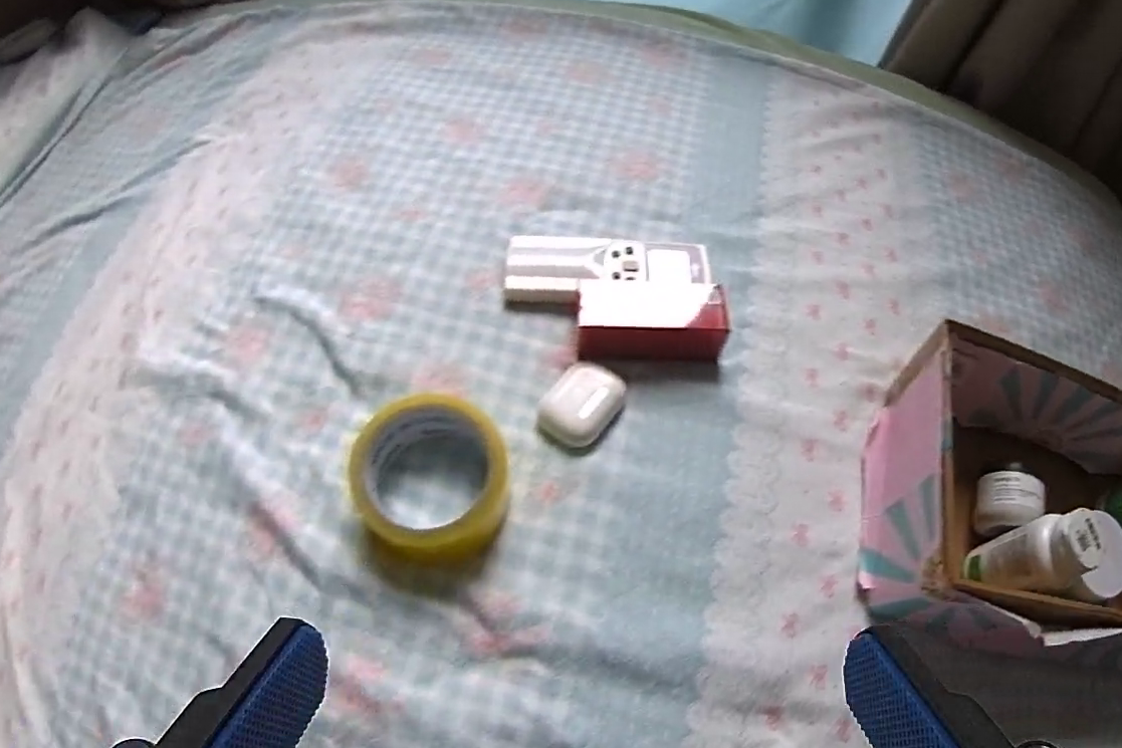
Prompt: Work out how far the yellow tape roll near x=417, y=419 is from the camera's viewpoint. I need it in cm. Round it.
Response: 38 cm.

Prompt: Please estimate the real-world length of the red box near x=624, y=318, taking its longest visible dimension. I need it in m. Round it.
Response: 0.10 m.

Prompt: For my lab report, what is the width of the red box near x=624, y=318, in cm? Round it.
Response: 5 cm.

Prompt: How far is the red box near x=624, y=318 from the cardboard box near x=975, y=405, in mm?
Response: 267 mm.

